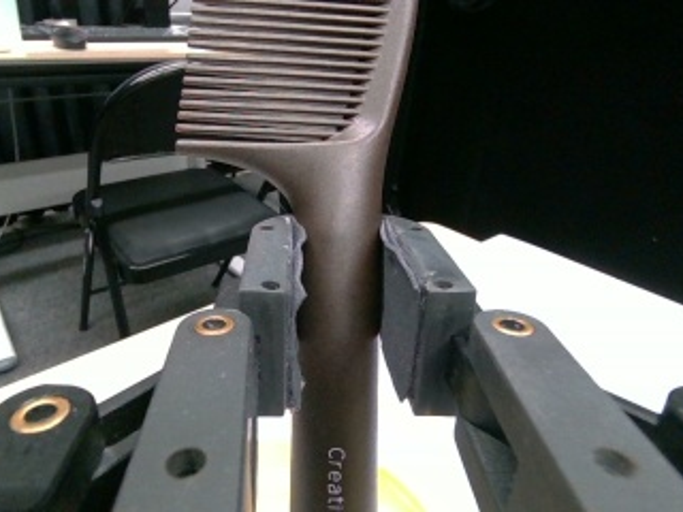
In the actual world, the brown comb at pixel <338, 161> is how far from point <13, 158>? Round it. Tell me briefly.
~1.82 meters

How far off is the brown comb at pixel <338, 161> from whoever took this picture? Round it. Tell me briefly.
Roughly 0.10 meters.

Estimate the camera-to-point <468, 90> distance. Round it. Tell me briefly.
Roughly 1.23 meters.

